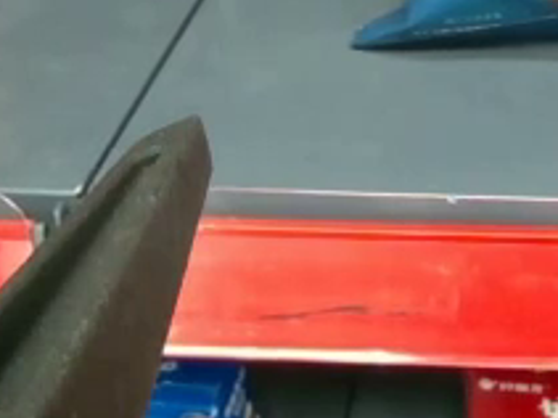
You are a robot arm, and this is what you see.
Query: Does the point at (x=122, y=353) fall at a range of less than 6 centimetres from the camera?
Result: no
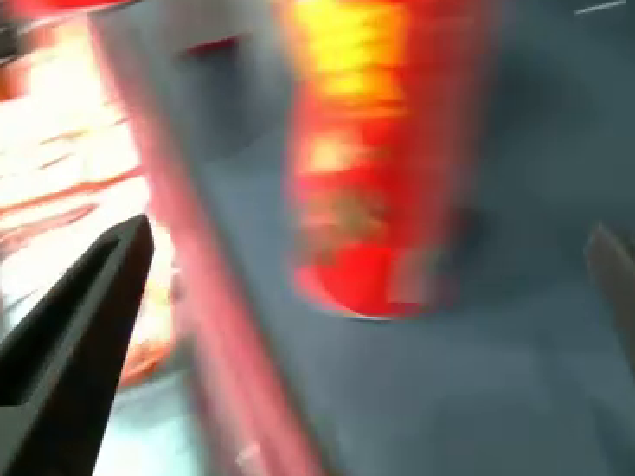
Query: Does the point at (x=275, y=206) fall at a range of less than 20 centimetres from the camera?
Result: no
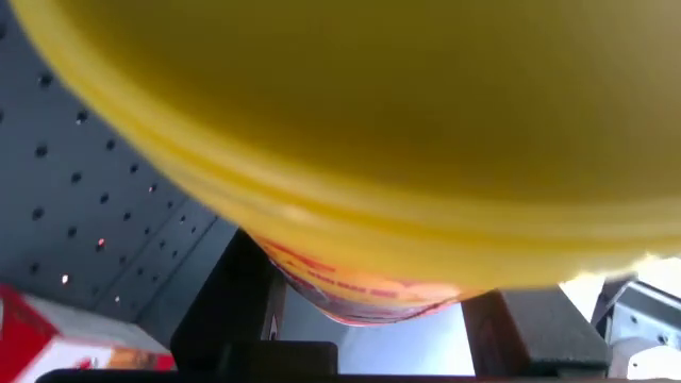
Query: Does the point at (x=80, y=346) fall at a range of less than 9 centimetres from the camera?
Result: no
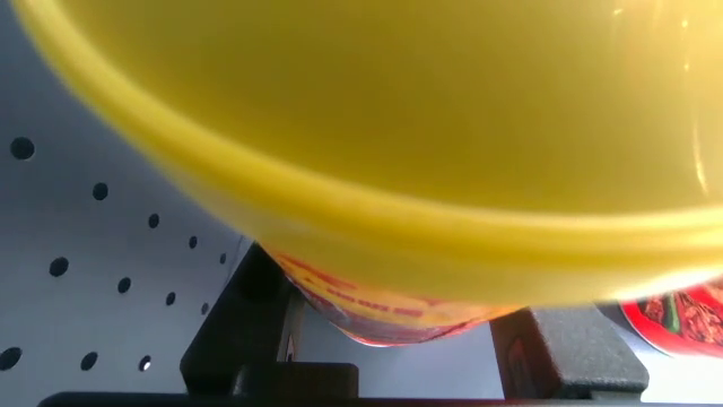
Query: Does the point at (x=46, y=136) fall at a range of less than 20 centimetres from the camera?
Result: yes
